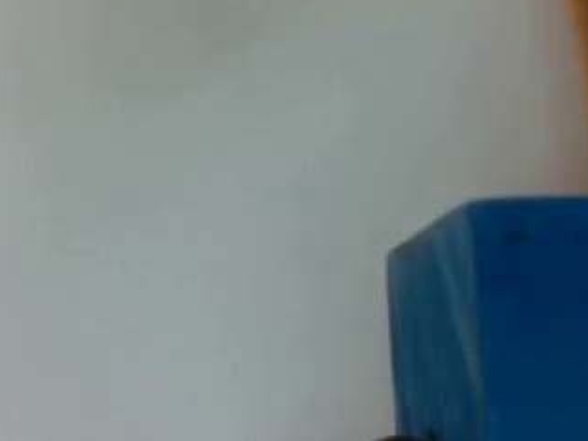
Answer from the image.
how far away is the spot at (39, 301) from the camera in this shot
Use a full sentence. The z-distance from the camera to the spot at (39, 301) is 374mm.
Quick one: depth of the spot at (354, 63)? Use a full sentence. Relative to the camera, the spot at (354, 63) sits at a depth of 415mm.
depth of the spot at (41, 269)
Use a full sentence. The estimated depth of the spot at (41, 269) from the camera is 379mm.
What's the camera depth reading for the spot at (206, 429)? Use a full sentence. The range from the camera to the spot at (206, 429) is 357mm.
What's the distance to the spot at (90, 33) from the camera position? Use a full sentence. In this image, the depth of the spot at (90, 33) is roughly 419mm.
